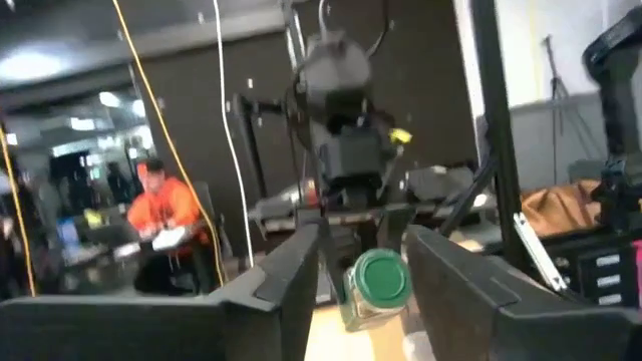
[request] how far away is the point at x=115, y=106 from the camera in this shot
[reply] 323.9 cm or so.
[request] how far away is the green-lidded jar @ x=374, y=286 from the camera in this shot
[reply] 23.6 cm or so.
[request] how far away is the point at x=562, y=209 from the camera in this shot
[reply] 109.5 cm or so.
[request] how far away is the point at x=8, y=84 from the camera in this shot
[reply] 315.6 cm or so.
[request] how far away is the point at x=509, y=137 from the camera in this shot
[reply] 63.7 cm or so.
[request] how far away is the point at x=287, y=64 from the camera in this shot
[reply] 339.4 cm or so.
